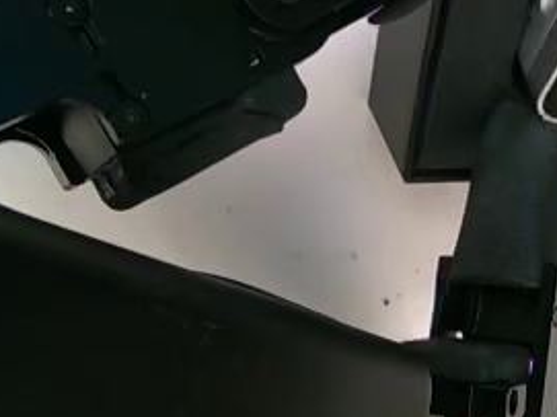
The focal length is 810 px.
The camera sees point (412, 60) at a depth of 17.0 cm.
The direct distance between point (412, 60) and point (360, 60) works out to 3.5 cm.
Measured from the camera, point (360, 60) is 20.3 cm away.
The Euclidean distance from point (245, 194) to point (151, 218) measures 2.5 cm.
